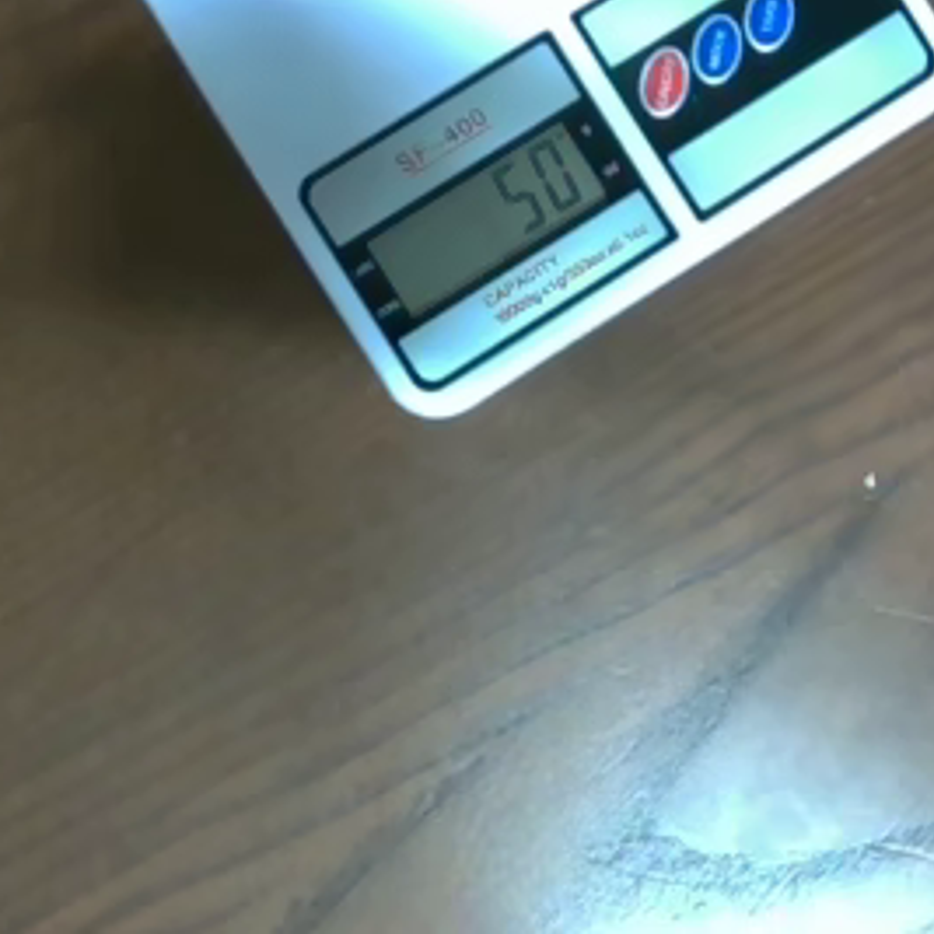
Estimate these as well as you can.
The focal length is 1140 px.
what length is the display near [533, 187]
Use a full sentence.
The longest visible dimension of the display near [533, 187] is 5.1 cm.
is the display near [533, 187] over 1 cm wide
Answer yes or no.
Yes
